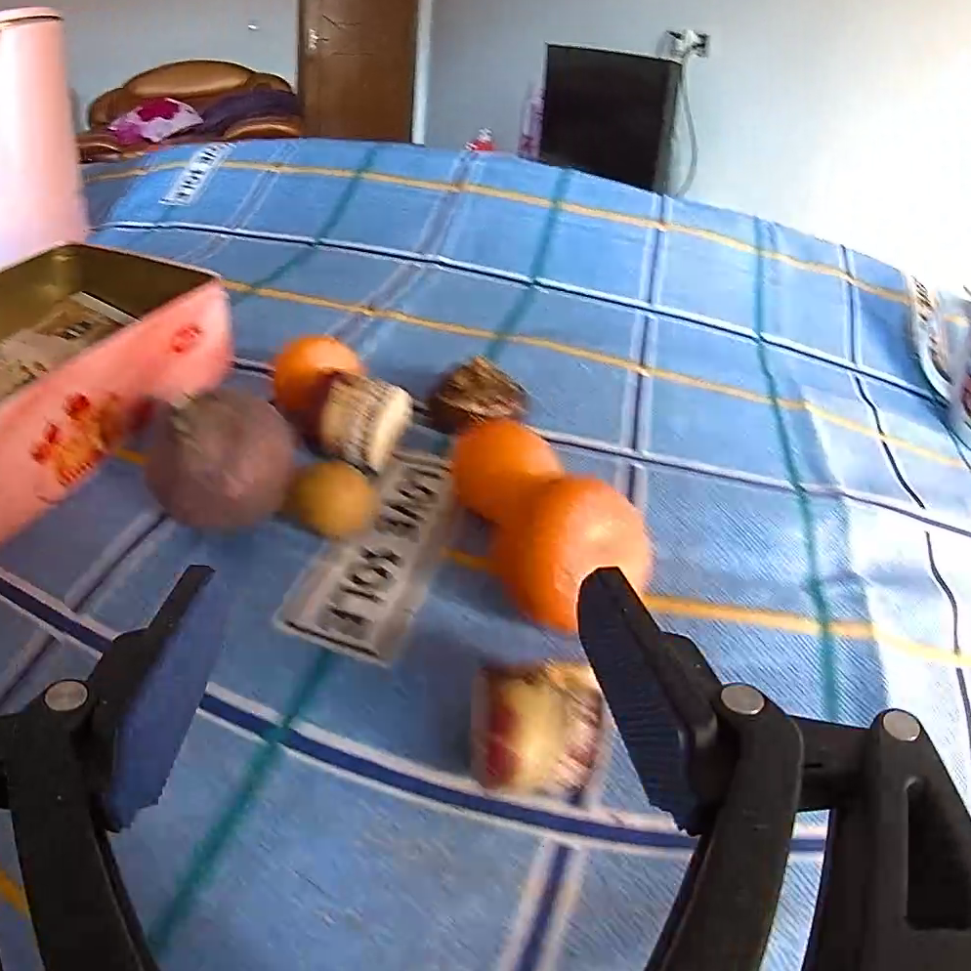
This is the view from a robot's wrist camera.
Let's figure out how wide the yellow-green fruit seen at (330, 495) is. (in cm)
2.8 cm

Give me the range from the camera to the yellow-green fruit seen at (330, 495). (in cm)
19.2 cm

